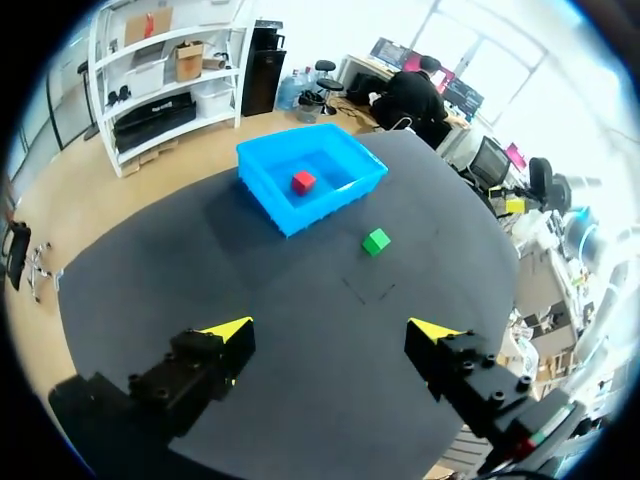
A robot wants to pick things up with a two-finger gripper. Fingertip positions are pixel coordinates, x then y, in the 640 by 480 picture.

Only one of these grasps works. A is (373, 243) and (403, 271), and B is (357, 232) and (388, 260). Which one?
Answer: B

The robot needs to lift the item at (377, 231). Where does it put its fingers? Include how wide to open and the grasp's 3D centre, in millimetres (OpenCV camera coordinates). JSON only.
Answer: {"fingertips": [[364, 233], [385, 254]], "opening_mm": 51, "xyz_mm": [77, -1, 354]}

